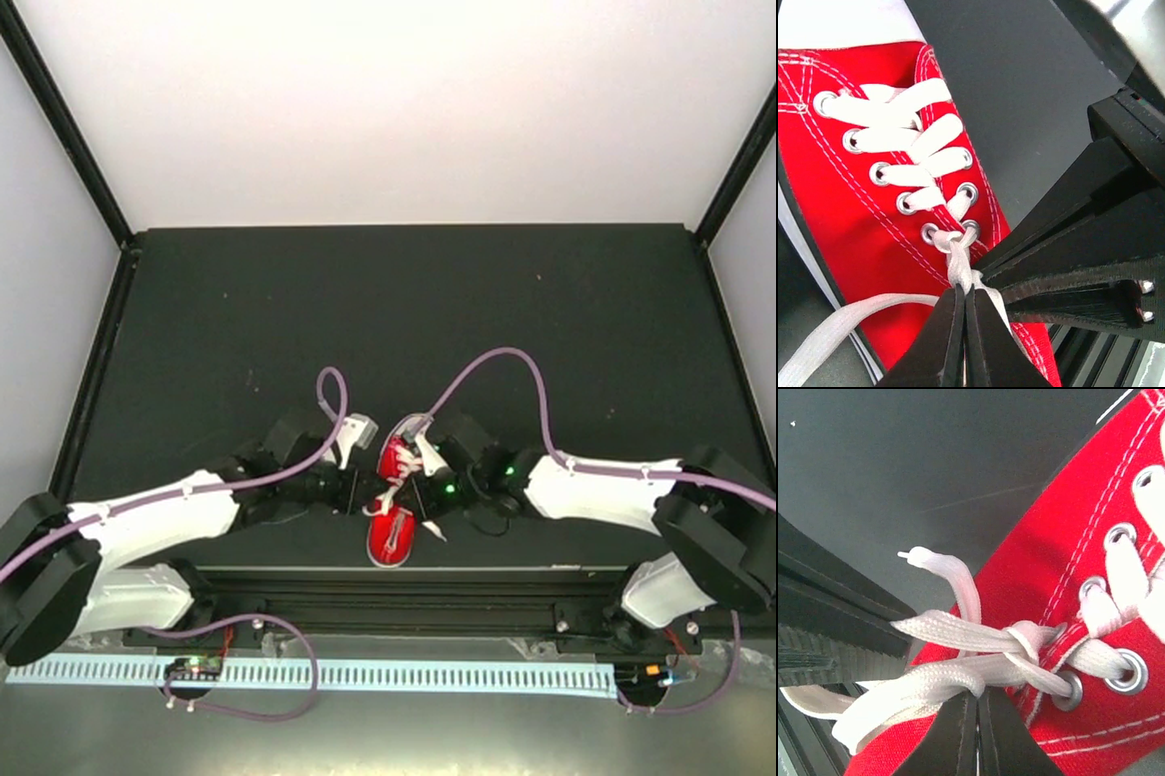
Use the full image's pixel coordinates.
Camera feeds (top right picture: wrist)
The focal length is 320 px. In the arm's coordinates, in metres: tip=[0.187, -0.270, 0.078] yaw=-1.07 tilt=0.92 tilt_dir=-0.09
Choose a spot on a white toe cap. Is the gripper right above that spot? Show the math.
White toe cap: at (840, 20)
Going straight down, the gripper lands at: (916, 300)
Offset right in the picture ≈ -0.041 m
Offset up in the picture ≈ 0.104 m
Picture right, in the arm's axes = (cos(yaw), sin(yaw)) = (cos(-1.07), sin(-1.07)) = (0.480, -0.877)
Picture up, in the arm's axes = (-sin(yaw), cos(yaw)) = (0.877, 0.480)
Move = offset right · picture right + offset up · picture up = -0.041 · (0.480, -0.877) + 0.104 · (0.877, 0.480) = (0.072, 0.086) m
Target = tip + move = (0.187, -0.270) + (0.072, 0.086) = (0.259, -0.184) m
Length of the move = √(0.072² + 0.086²) = 0.112 m
Lined up (within 0.02 m)? 0.112 ≥ 0.02, so no
